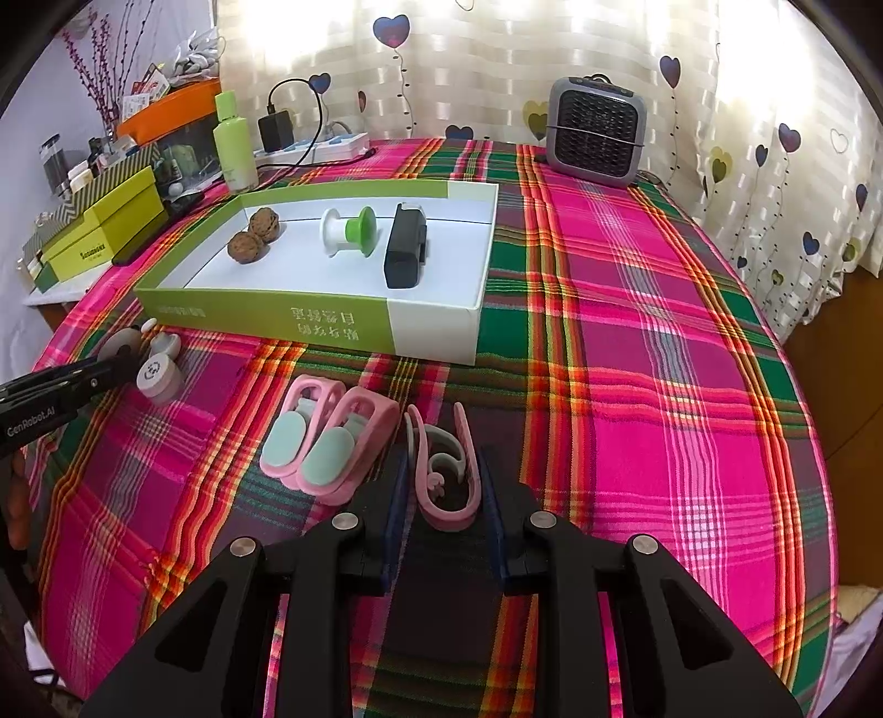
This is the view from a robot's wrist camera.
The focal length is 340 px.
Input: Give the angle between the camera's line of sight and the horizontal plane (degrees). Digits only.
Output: 49
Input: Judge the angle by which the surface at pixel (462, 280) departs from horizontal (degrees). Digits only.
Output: 2
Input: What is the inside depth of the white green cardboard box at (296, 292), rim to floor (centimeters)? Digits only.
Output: 3
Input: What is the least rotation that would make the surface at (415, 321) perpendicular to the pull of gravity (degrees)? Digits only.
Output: 89
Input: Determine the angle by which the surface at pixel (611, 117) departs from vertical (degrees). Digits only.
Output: 2
